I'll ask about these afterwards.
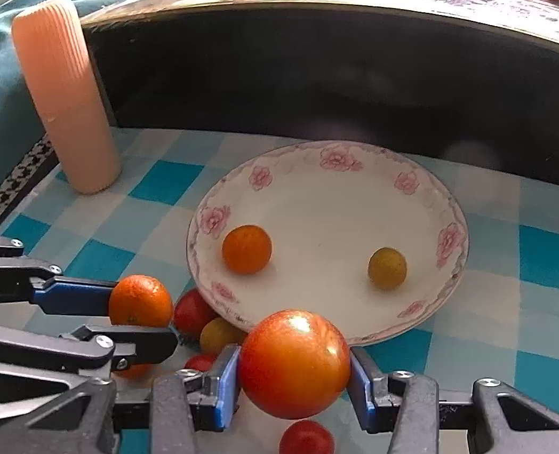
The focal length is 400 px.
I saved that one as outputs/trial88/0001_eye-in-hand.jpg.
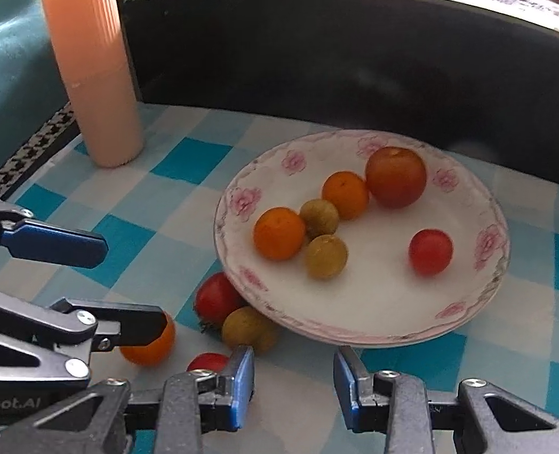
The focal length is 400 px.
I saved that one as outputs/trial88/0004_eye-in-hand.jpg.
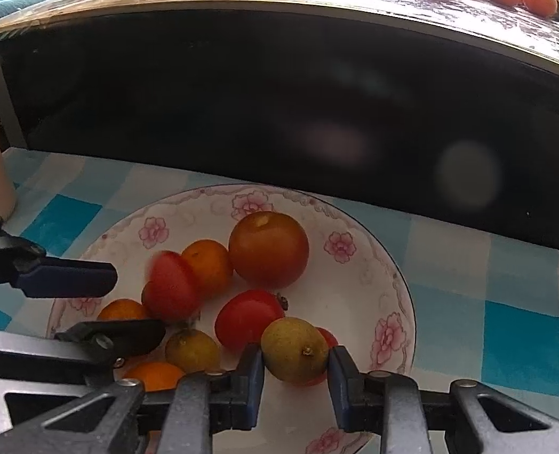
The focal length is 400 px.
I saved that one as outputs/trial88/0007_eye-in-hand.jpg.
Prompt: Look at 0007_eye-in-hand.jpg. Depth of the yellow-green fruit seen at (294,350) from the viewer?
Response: 13 centimetres

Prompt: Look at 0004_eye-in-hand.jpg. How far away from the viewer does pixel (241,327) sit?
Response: 20 centimetres

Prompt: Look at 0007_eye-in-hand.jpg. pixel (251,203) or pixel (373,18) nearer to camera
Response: pixel (373,18)

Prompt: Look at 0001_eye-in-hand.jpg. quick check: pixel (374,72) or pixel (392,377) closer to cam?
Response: pixel (392,377)

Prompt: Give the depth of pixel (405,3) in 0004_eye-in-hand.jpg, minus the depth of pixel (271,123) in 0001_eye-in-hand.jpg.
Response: -13 centimetres

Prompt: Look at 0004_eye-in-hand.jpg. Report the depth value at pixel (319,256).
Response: 23 centimetres

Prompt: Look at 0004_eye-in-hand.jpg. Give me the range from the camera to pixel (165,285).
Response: 25 centimetres

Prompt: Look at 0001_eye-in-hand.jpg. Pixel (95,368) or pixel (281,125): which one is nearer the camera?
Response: pixel (95,368)

